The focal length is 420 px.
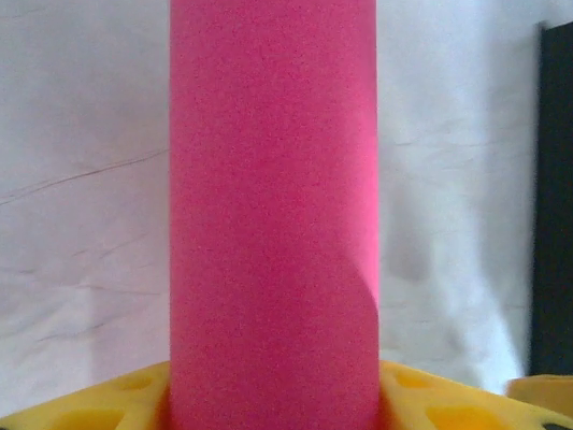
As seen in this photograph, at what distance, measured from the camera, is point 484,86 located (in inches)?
13.30

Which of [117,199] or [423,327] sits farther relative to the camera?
[423,327]

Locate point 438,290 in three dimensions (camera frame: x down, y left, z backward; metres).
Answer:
(0.051, -0.102, -0.288)

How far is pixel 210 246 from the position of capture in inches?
2.85

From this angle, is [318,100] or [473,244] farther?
[473,244]

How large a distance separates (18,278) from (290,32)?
0.377ft

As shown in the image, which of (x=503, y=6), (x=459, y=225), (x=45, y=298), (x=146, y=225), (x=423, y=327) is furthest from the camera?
(x=503, y=6)

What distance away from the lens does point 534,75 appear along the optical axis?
1.330ft

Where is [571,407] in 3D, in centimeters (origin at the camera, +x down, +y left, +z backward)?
(11.1, -16.4, -24.5)

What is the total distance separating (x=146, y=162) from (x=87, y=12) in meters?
0.06

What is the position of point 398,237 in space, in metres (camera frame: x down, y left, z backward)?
(0.014, -0.068, -0.260)

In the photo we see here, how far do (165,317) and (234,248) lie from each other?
10.4 cm

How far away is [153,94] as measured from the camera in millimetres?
160

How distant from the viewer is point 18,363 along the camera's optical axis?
0.13 m

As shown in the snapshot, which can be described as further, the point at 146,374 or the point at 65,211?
the point at 65,211

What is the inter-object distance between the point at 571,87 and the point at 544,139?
0.05 metres

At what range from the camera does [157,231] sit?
16.0cm

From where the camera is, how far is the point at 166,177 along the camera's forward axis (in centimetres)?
16.3

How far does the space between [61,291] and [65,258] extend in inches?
0.44

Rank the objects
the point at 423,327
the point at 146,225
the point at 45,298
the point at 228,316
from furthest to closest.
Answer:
1. the point at 423,327
2. the point at 146,225
3. the point at 45,298
4. the point at 228,316

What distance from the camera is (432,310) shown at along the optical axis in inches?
11.18

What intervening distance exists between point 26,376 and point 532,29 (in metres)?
0.47

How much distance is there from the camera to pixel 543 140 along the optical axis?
1.302 feet
